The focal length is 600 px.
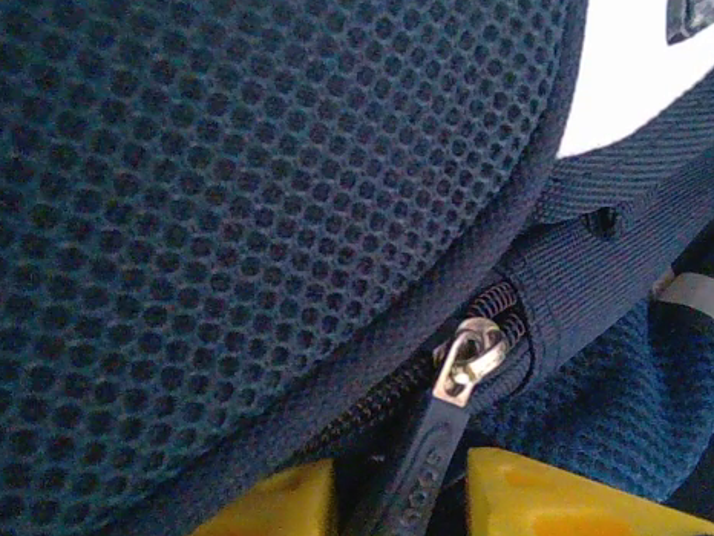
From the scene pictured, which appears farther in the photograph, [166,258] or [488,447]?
[488,447]

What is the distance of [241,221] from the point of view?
0.061m

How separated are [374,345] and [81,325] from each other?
32 millimetres

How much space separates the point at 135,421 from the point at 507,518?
0.042 m

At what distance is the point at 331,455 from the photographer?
0.084 meters

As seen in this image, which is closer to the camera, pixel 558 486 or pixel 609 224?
pixel 558 486

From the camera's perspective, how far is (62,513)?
0.058 meters

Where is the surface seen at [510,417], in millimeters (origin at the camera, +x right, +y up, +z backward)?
(26, -25, -102)

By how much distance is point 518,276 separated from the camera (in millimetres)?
93

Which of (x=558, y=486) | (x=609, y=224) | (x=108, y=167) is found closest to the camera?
(x=108, y=167)

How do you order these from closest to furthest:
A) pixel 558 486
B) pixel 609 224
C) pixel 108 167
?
pixel 108 167 < pixel 558 486 < pixel 609 224

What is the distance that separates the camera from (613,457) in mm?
105

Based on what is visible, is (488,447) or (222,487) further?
(488,447)

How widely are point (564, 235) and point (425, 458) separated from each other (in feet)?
0.144

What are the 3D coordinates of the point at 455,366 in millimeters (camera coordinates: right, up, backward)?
(14, -14, -86)

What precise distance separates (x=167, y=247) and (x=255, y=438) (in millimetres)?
23

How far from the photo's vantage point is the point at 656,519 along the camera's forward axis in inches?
2.60

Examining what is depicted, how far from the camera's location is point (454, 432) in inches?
3.39

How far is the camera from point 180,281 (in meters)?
0.060

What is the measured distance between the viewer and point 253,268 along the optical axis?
0.064 metres

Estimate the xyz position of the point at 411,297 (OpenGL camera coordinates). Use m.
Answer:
(0.007, -0.004, -0.075)

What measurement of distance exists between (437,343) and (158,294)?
4.0 centimetres
